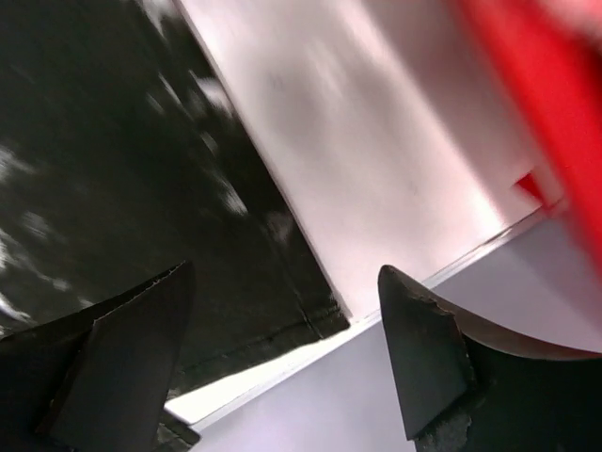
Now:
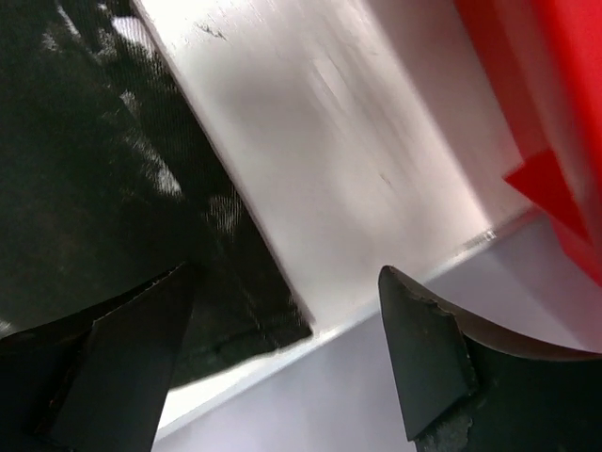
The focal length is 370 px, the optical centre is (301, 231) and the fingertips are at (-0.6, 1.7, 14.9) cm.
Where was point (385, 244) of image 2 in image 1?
[413, 243]
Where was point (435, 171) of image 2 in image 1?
[454, 179]
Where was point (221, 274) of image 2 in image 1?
[275, 276]
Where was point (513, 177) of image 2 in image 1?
[523, 180]
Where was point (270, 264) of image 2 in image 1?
[314, 266]
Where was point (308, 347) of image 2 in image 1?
[346, 337]
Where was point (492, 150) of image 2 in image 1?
[503, 156]
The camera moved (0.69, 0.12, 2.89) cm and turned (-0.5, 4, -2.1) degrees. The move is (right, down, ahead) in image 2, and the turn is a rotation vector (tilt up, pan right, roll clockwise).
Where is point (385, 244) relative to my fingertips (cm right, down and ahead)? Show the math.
Same point in image 1: (413, 243)
Lens distortion: small
Without the rotation = (413, 243) rotated by (0.5, -4, 2.1) degrees = (385, 243)
Shift in y = 243 − 244 = -1 px, too small to triangulate
Depth by eye ≈ 15.2 cm
Right of the camera = (x − centre x) × depth ÷ focal length = (385 − 301) × 15.2 ÷ 370 = 3.5 cm
Down from the camera = (y − centre y) × depth ÷ focal length = (244 − 231) × 15.2 ÷ 370 = 0.5 cm
Offset = (right, down, depth) − fingertips = (3.5, 0.5, 15.2) − (-0.6, 1.7, 14.9) = (4.1, -1.2, 0.3) cm
Is that point where the fingertips would close? maybe
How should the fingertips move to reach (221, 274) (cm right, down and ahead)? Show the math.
Same point in image 1: (275, 276)
Lens distortion: small
Without the rotation = (275, 276) rotated by (0.5, -4, 2.1) degrees = (247, 272)
Shift in x = 247 − 221 = 26 px
Pixels from centre = 247 − 301 = -54 px
Depth = (focal length × move right − pixels from centre × move ahead) ÷ shift = (370 × 0.69 − (-54) × 2.89) ÷ 26 = (255.3 − (-156.06)) ÷ 26 = 411.36 ÷ 26 = 15.8 cm
Right of the camera = (x − centre x) × depth ÷ focal length = (221 − 301) × 15.8 ÷ 370 = -3.4 cm
Down from the camera = (y − centre y) × depth ÷ focal length = (274 − 231) × 15.8 ÷ 370 = 1.8 cm
Offset = (right, down, depth) − fingertips = (-3.4, 1.8, 15.8) − (-0.6, 1.7, 14.9) = (-2.8, 0.1, 0.9) cm
Is that point where the fingertips would close? maybe
